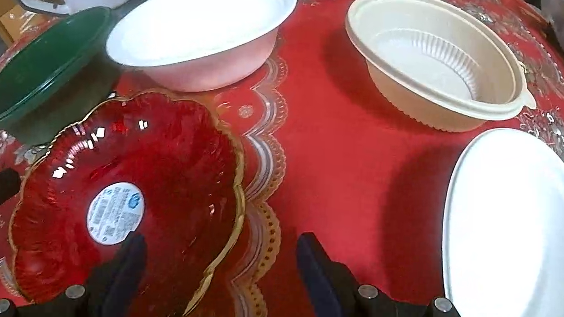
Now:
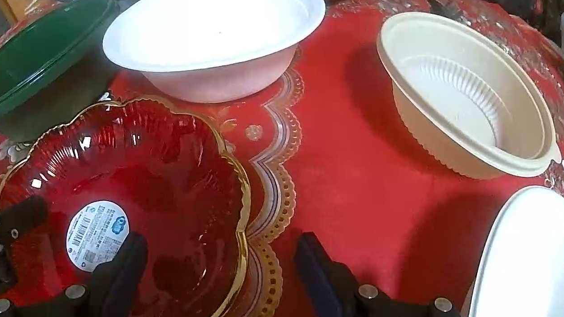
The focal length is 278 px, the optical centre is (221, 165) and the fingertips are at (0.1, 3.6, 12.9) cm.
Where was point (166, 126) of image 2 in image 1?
[169, 112]
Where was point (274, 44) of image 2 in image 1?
[253, 32]
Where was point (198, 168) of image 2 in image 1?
[199, 145]
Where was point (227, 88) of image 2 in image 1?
[219, 76]
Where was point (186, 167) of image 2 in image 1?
[188, 145]
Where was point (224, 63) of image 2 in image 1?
[214, 51]
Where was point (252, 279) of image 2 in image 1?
[253, 232]
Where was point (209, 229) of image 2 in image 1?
[211, 195]
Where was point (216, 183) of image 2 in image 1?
[215, 157]
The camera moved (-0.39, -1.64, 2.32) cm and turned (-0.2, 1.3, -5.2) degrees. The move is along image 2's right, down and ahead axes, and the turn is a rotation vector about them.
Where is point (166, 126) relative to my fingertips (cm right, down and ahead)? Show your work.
In image 1: (169, 112)
Lens distortion: small
Corrected for the turn = (169, 112) rotated by (0.2, -1.3, 5.2) degrees = (168, 106)
Disparity in y = 106 − 126 = -20 px
Pixels from centre = 106 − 165 = -59 px
Depth = (focal length × move down − pixels from centre × move ahead) ÷ disparity = (278 × (-1.64) − (-59) × 2.32) ÷ (-20) = (-455.92 − (-136.88)) ÷ (-20) = -319.04 ÷ (-20) = 16.0 cm
Right of the camera = (x − centre x) × depth ÷ focal length = (166 − 221) × 16.0 ÷ 278 = -3.2 cm
Down from the camera = (y − centre y) × depth ÷ focal length = (126 − 165) × 16.0 ÷ 278 = -2.2 cm
From the fingertips = (right, down, depth) − fingertips = (-3.2, -2.2, 16.0) − (0.1, 3.6, 12.9) = (-3.3, -5.8, 3.1) cm
Would the fingertips close on that exact spot? no
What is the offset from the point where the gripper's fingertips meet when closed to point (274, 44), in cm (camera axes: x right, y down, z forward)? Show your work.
In image 1: (253, 32)
Lens distortion: significant, but it mostly cancels in the depth
Corrected for the turn = (253, 32) rotated by (0.2, -1.3, 5.2) degrees = (259, 34)
Disparity in x = 259 − 274 = -15 px
Pixels from centre = 259 − 221 = 38 px
Depth = (focal length × move right − pixels from centre × move ahead) ÷ disparity = (278 × (-0.39) − 38 × 2.32) ÷ (-15) = (-108.42 − 88.16) ÷ (-15) = -196.58 ÷ (-15) = 13.1 cm
Right of the camera ≈ 2.7 cm
Down from the camera ≈ -6.2 cm
From the fingertips = (right, down, depth) − fingertips = (2.7, -6.2, 13.1) − (0.1, 3.6, 12.9) = (2.6, -9.8, 0.2) cm
Would the fingertips close on that exact spot? no
